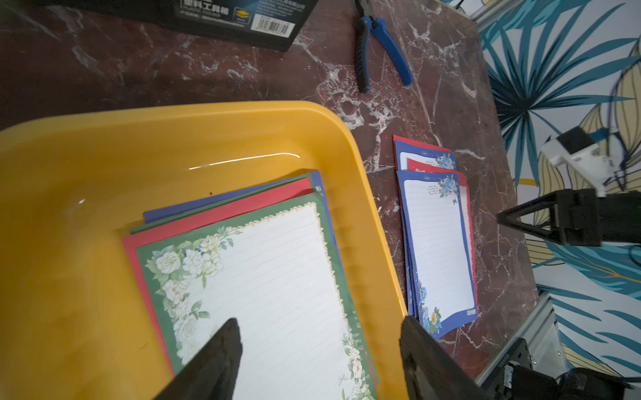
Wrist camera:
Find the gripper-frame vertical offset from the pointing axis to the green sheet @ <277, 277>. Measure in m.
0.081 metres down

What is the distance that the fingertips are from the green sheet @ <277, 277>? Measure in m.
approximately 0.140 metres

